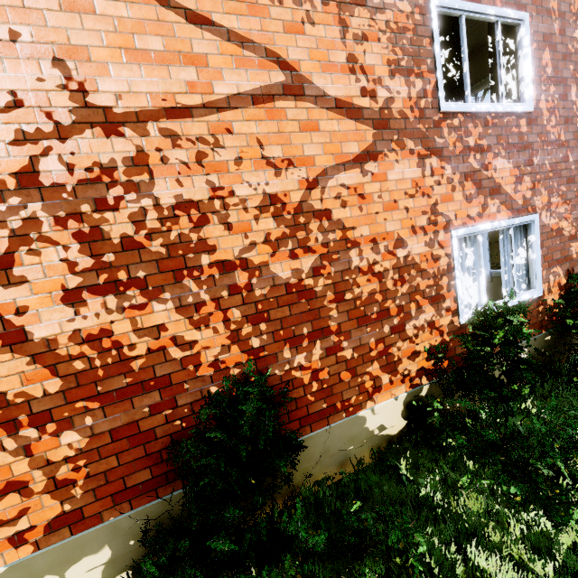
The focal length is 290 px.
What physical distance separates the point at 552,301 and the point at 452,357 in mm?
2519

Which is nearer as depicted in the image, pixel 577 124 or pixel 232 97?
pixel 232 97

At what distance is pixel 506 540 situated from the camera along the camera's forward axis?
99.5 inches

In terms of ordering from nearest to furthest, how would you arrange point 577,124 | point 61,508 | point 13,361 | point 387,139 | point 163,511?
point 13,361
point 61,508
point 163,511
point 387,139
point 577,124

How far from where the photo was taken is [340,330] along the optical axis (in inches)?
142

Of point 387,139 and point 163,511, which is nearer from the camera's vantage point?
point 163,511

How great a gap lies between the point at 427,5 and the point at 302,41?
77.8 inches

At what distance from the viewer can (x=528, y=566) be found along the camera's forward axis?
2.36 meters

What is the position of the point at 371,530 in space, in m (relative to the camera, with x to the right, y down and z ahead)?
(0.66, 1.93, 2.30)

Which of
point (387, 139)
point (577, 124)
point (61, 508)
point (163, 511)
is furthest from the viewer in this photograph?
point (577, 124)

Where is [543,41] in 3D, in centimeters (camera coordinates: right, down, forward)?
(404, -392, 459)

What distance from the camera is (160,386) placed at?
288 cm

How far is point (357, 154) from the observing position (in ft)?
11.5

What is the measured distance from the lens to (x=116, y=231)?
264cm

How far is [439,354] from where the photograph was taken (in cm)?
425

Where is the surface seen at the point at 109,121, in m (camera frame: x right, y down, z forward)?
(-1.59, -1.49, 2.57)

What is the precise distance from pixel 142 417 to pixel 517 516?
3749 mm

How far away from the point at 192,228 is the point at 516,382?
168 inches

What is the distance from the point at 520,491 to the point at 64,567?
13.4 feet

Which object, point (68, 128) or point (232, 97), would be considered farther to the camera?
point (232, 97)

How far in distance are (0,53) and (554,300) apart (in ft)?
24.7

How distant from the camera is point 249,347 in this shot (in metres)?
3.19

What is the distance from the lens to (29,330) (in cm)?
246
